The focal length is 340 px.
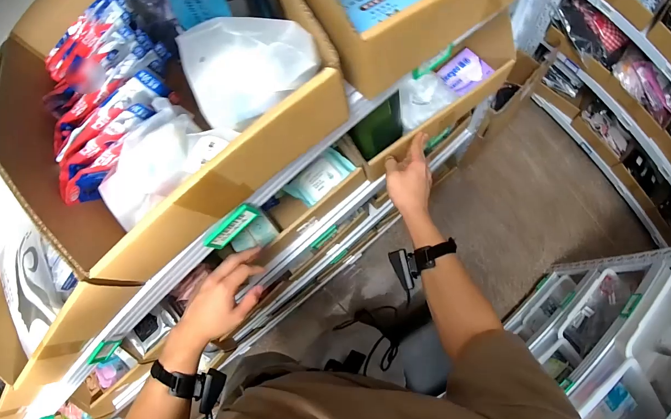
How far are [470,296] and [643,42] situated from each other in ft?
3.641

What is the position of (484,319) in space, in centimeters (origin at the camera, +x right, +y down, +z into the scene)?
(21.1, 16.0, 43.3)

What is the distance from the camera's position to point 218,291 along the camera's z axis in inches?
17.11

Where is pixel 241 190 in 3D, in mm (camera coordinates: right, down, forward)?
(-93, -18, 325)

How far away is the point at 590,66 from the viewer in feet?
3.215

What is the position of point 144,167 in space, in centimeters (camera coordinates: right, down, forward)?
(-17.8, -3.7, 27.9)

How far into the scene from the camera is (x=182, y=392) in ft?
1.261

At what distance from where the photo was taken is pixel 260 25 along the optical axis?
240mm

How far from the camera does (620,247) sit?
1.507 m

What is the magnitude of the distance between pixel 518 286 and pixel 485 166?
641mm

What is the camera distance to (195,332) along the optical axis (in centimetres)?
41.4

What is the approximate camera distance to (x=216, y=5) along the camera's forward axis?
0.751 ft

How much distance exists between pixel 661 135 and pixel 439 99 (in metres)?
1.160

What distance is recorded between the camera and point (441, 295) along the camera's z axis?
0.474 meters

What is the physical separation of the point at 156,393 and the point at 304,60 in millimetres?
429

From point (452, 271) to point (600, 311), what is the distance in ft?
2.696

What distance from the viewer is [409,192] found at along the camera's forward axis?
1.772 feet
